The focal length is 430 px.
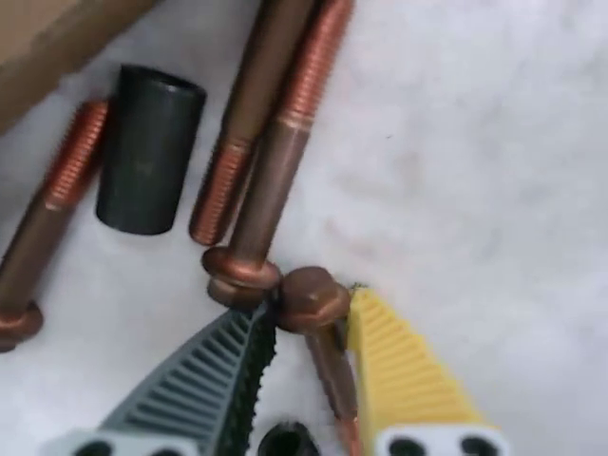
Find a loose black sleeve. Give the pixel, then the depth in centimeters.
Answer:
(148, 147), 9.9 centimeters

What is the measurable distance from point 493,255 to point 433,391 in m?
0.053

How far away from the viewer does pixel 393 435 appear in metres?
0.075

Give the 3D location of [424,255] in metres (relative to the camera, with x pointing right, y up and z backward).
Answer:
(0.035, -0.007, -0.124)

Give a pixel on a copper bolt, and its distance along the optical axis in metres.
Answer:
(314, 293), 0.117 metres

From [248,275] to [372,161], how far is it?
0.148 feet

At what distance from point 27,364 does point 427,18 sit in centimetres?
15.6

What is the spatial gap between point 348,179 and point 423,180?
0.020 meters

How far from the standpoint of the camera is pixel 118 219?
104 mm

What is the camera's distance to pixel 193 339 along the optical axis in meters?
0.106

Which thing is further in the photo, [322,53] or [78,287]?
[78,287]

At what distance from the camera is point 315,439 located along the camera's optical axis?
149 mm

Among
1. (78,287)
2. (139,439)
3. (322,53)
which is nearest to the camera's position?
(139,439)

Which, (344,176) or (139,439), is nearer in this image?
(139,439)

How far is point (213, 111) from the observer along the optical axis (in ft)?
0.359

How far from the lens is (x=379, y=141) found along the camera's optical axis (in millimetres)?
113

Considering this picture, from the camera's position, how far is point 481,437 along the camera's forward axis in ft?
0.240

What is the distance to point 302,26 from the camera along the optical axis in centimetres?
9.7

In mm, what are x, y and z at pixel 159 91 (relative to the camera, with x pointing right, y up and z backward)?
(-32, 30, -94)
